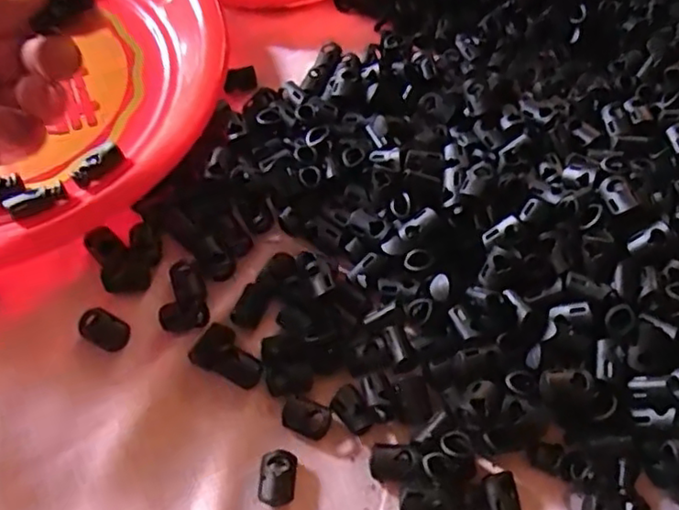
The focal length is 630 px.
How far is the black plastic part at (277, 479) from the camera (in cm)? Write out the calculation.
Edge pixels: (280, 449), (274, 508)
Actual size ~ 2.4 cm
Size in the image = sqrt((280 - 274)**2 + (508 - 449)**2) = 59 px
Depth = focal length * actual size / size in the image = 630 * 2.4 / 59 = 25.6 cm
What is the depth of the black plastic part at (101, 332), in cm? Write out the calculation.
Edge pixels: (80, 316), (127, 344)
Actual size ~ 2.4 cm
Size in the image = sqrt((127 - 80)**2 + (344 - 316)**2) = 55 px
Depth = focal length * actual size / size in the image = 630 * 2.4 / 55 = 27.5 cm
